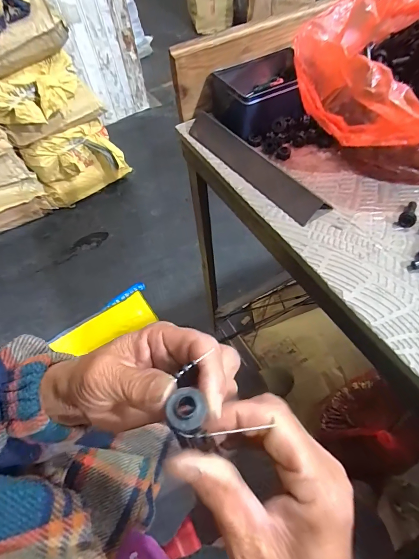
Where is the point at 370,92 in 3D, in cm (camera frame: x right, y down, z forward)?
(16.8, -19.4, 33.0)

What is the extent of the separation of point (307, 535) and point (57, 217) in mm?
1708

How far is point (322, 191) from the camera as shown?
403mm

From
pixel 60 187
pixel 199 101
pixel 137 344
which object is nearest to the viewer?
pixel 137 344

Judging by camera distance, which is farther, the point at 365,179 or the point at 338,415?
the point at 338,415

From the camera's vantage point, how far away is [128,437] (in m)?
0.42

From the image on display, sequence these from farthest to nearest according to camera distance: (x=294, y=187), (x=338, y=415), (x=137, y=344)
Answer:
(x=338, y=415) > (x=294, y=187) > (x=137, y=344)

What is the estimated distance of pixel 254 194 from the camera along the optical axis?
1.329ft

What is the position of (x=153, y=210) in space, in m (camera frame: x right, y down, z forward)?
(-0.285, -0.358, 1.640)

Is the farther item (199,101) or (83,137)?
(83,137)

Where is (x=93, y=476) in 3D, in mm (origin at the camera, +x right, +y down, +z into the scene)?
(-127, 216, 347)

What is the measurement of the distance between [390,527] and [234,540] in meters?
0.94

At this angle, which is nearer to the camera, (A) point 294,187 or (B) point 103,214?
(A) point 294,187

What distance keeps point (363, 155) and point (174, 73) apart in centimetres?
28.3

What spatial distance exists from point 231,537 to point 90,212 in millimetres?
1698

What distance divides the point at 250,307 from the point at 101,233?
85.3 centimetres

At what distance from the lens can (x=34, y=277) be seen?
4.628 ft

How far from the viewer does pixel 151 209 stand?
1.65 m

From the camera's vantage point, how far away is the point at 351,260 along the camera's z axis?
343 millimetres

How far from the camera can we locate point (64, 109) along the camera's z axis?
1.35 metres

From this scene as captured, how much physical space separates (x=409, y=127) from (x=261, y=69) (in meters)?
0.27

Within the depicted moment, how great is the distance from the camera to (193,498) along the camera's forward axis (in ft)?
1.47

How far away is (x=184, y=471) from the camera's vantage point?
0.437 feet
